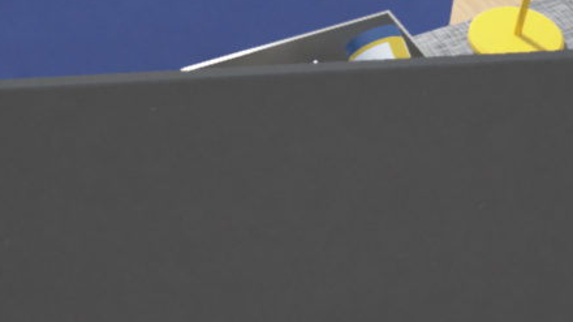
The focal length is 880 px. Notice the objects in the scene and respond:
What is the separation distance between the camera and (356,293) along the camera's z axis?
53.7 cm

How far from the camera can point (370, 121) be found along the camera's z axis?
432 mm

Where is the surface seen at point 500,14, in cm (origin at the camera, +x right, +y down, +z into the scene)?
(31.2, -21.3, 127.5)

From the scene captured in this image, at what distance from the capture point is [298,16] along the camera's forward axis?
5.075 feet

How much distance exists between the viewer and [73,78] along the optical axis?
15.86 inches

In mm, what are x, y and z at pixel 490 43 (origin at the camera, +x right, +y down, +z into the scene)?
(287, -165, 1230)

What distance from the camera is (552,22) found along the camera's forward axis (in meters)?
1.263

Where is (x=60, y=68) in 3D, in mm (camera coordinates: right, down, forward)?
(-351, -143, 1407)

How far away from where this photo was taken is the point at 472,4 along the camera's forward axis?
2763mm

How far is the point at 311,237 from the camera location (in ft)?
1.618

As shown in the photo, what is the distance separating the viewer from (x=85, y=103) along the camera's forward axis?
1.337 feet

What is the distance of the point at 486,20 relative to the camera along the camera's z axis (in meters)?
1.267
